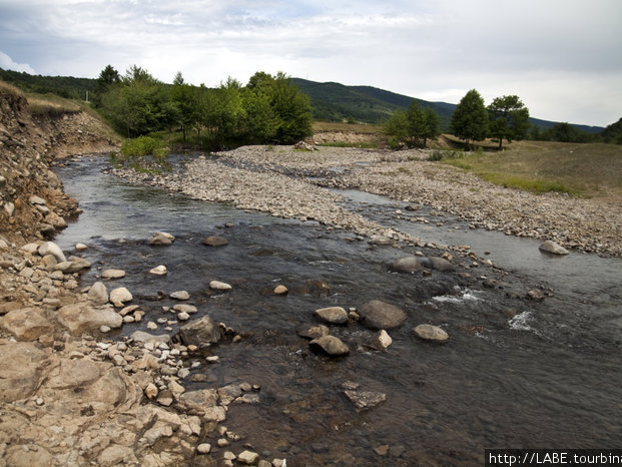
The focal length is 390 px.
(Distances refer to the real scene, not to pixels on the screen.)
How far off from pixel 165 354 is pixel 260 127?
6654 centimetres

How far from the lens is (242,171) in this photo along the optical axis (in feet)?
121

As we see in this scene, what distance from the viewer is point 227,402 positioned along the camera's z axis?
695 centimetres

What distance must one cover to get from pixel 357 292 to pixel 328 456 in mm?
6487

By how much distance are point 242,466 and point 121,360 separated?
11.2 ft

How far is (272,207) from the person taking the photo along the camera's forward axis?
73.2 feet

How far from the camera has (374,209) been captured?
25.0 metres

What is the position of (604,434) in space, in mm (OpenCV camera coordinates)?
(5096, 3490, 6933)

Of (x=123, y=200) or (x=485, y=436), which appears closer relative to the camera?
(x=485, y=436)

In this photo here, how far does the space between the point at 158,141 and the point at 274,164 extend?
45.9 ft

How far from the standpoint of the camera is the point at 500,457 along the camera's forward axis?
6332 mm

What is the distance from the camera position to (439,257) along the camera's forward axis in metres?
15.8

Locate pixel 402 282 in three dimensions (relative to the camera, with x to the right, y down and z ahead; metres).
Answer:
(3.03, 1.62, 13.15)

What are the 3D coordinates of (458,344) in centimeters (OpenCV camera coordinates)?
(357, 268, 960)

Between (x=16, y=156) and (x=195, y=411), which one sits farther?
(x=16, y=156)

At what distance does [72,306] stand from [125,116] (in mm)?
60428

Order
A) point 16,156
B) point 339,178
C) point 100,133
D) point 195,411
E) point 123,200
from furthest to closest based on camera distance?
point 100,133, point 339,178, point 123,200, point 16,156, point 195,411

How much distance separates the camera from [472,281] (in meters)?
13.6

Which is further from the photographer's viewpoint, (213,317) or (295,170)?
(295,170)

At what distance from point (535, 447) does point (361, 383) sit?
9.96 feet

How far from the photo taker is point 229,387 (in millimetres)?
7339

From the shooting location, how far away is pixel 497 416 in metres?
7.17

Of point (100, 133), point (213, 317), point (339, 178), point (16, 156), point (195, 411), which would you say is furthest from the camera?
point (100, 133)
